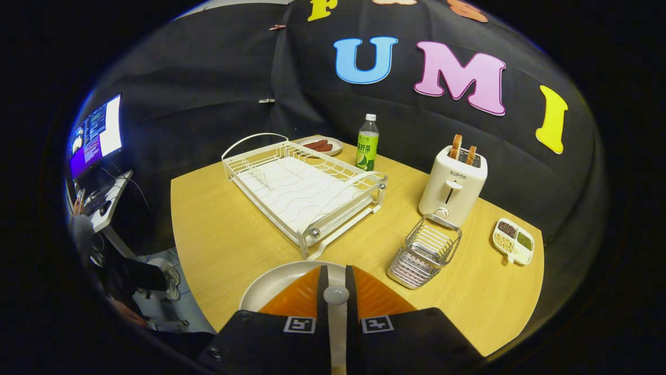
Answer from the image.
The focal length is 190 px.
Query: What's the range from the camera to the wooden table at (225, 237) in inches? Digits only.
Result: 12.9
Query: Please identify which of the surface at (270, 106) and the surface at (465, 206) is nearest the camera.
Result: surface at (465, 206)
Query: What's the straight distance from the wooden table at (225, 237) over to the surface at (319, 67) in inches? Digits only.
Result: 37.9
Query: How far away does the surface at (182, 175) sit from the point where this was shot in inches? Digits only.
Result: 33.5
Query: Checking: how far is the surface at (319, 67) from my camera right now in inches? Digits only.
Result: 30.5
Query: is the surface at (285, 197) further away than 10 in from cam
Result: yes
